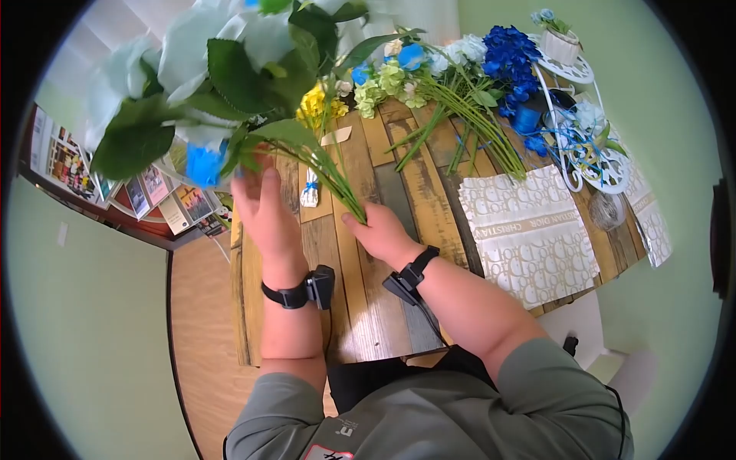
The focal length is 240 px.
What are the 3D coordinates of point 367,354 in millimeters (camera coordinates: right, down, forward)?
(-3, 224, 419)

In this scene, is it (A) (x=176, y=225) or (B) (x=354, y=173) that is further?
(A) (x=176, y=225)

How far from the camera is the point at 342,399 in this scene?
0.526 m

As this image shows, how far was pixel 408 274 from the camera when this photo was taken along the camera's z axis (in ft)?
1.224

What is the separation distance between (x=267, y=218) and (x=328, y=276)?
4.77 inches

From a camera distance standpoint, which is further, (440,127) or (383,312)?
(440,127)

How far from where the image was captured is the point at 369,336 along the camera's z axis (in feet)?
1.412

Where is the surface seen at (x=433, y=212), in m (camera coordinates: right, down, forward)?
(0.131, -0.053, 0.469)

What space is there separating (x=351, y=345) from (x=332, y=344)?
0.137 feet

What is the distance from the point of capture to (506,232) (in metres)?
0.407

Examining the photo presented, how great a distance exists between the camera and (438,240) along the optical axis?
1.473ft

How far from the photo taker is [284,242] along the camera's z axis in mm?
279

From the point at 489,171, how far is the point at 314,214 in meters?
0.412

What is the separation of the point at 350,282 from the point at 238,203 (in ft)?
0.920

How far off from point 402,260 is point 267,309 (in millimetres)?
226

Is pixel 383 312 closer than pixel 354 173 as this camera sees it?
Yes

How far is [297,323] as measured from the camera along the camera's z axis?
1.105 feet

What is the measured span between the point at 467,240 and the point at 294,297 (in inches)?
12.96

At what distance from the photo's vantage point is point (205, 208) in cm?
91.5

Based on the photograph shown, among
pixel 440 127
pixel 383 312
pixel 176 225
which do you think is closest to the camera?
pixel 383 312

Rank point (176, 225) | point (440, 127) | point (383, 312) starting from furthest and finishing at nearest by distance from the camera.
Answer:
point (176, 225), point (440, 127), point (383, 312)

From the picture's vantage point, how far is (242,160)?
8.74 inches

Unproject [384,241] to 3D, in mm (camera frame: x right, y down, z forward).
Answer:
(25, 5, 377)
